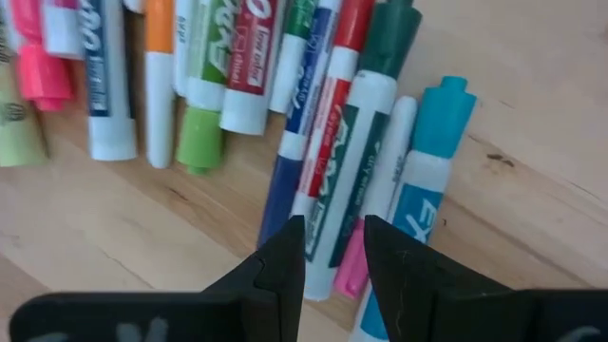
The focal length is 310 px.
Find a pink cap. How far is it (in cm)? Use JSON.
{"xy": [349, 283], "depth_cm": 12.9}
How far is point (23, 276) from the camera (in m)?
0.181
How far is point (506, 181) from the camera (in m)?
0.123
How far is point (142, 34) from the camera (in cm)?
14.0
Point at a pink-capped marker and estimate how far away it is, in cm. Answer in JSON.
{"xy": [45, 88], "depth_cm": 14.1}
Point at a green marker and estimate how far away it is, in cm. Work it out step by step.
Position in the image: (199, 148)
Edge pixels: (187, 84), (224, 88)
Size in the image = sqrt((224 - 187)^2 + (88 - 84)^2) = 37 px
Actual size ≈ 1.5 cm
Distance from the camera = focal length * actual size / size in the image = 310 * 1.5 / 37 = 12.6 cm
